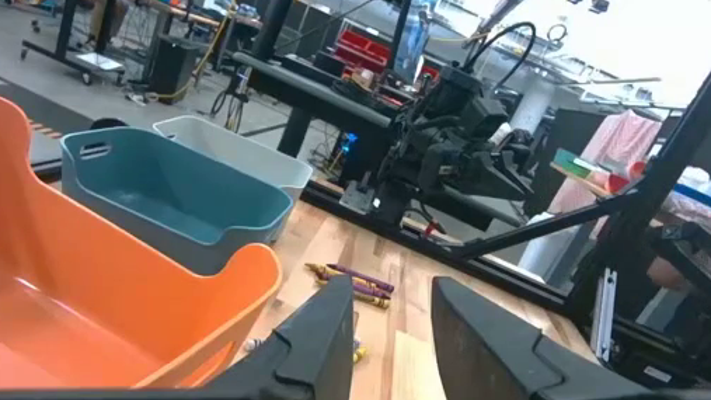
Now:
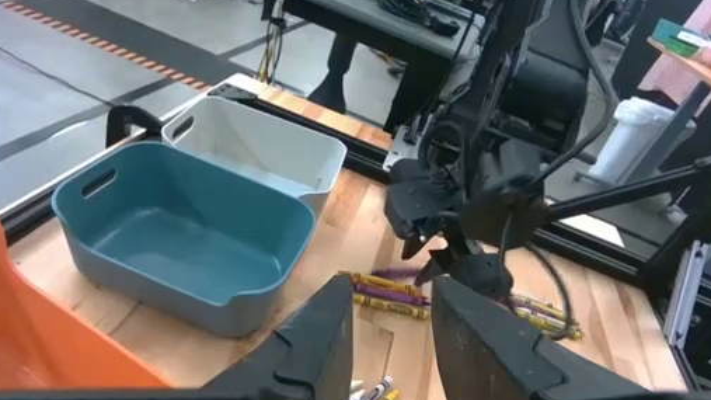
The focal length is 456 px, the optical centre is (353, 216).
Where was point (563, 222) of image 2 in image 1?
[494, 260]
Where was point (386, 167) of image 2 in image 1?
[342, 202]
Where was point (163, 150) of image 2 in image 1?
[151, 137]
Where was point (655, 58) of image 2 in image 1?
[560, 184]
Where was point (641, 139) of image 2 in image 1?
[554, 248]
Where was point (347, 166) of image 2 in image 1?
[306, 199]
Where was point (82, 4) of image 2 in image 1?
[30, 95]
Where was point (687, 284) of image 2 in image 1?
[605, 304]
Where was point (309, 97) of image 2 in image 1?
hidden
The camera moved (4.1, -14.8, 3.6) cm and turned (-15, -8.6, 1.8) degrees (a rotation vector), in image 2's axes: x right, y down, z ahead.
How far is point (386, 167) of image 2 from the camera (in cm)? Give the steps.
Same point in image 1: (342, 202)
Lens distortion: small
With the camera's turn undone = (342, 202) rotated by (15, 8.6, -1.8) degrees = (410, 77)
Shift in y = 77 − 167 = -90 px
Pixels from centre = 77 − 216 = -139 px
Depth = (focal length × move down − pixels from centre × move ahead) ÷ shift = (456 × (-14.8) − (-139) × 3.6) ÷ (-90) = (-6748.8 − (-500.4)) ÷ (-90) = -6248.4 ÷ (-90) = 69.4 cm
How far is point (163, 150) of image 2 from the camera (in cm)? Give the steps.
Same point in image 1: (151, 137)
Lens distortion: small
With the camera's turn undone = (151, 137) rotated by (15, 8.6, -1.8) degrees = (212, 19)
Shift in y = 19 − 150 = -131 px
Pixels from centre = 19 − 216 = -197 px
Depth = (focal length × move down − pixels from centre × move ahead) ÷ shift = (456 × (-14.8) − (-197) × 3.6) ÷ (-131) = (-6748.8 − (-709.2)) ÷ (-131) = -6039.6 ÷ (-131) = 46.1 cm
